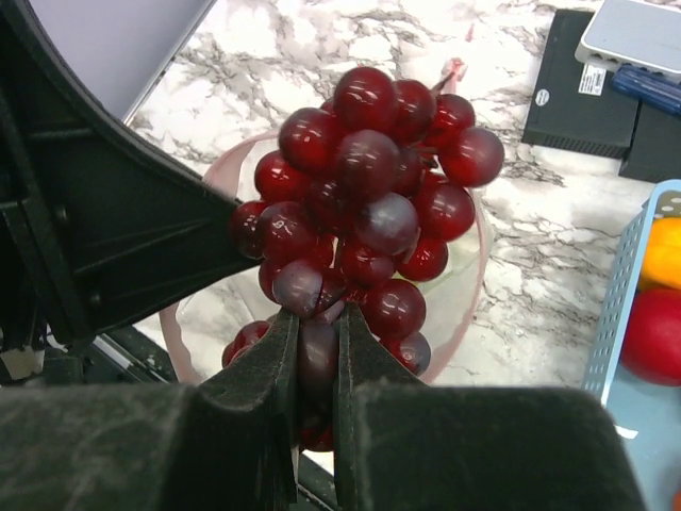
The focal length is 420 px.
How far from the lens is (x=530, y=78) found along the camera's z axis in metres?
0.48

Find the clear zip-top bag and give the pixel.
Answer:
(468, 287)

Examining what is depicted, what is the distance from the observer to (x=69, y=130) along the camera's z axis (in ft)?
0.38

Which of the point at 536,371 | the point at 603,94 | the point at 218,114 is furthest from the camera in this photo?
the point at 218,114

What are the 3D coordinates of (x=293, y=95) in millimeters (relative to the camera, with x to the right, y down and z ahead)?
(-66, -212, 541)

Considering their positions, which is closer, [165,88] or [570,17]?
[570,17]

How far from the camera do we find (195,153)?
55.1 cm

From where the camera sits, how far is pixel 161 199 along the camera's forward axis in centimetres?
13.9

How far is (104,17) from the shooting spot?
0.55 meters

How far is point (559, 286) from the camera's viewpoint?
0.41 meters

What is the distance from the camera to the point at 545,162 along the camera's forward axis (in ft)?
1.47

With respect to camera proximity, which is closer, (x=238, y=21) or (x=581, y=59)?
(x=581, y=59)

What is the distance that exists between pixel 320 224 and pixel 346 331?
0.04m

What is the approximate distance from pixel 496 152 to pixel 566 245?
34.0 centimetres

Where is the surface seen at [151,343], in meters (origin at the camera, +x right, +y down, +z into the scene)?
(-0.228, 0.100, 0.492)

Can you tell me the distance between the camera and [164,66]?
2.013 feet

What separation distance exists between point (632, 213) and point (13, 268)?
49.0cm

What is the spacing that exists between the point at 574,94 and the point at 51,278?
0.49m
